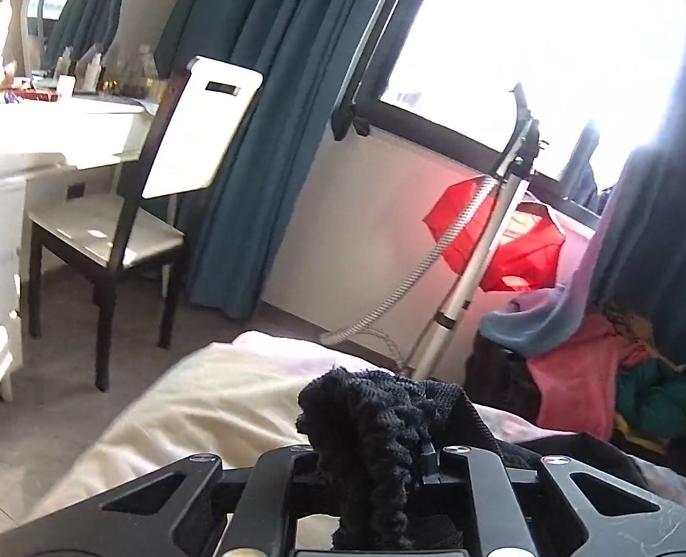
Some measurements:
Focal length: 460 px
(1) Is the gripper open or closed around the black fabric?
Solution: The gripper looks closed on the bunched black fabric.
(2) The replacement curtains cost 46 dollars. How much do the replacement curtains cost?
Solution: The replacement curtains cost 46 dollars.
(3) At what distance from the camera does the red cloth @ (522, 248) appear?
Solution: Its depth is about 118.0 centimeters.
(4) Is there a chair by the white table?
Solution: Yes, there is.
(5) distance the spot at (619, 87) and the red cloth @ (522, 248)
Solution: It's about 87.4 centimeters.
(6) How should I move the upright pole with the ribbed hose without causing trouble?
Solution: Hold the pole steady and avoid tugging the hose.
